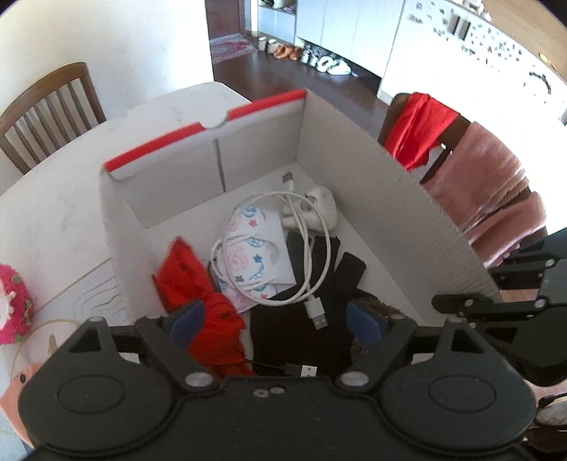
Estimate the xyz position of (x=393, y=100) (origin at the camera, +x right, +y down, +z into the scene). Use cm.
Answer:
(23.0, -28.3, 43.8)

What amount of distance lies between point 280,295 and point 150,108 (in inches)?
15.42

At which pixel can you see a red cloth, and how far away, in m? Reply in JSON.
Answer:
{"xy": [198, 287], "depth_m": 0.202}

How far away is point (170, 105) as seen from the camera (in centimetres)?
38.4

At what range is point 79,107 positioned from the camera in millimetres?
693

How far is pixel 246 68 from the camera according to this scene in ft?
6.067

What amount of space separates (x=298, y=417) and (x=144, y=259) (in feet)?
0.643

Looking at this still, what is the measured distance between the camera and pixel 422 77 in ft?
4.165

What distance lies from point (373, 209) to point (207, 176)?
16.6cm

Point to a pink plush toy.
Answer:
[11,304]

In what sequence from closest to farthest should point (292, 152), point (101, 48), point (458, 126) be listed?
point (292, 152) → point (458, 126) → point (101, 48)

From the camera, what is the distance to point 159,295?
19.3 centimetres

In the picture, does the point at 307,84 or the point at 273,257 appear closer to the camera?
the point at 273,257

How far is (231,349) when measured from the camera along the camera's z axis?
18.1cm

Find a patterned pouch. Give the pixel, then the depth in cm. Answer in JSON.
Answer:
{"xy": [254, 259], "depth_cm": 24.7}

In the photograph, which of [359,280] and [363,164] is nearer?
[363,164]

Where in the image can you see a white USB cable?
[301,249]

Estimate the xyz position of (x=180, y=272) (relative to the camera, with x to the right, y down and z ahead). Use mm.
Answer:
(-80, 25, 205)

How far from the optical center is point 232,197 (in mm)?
293

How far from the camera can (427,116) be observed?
402 mm

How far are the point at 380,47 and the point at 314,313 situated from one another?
193.9 cm
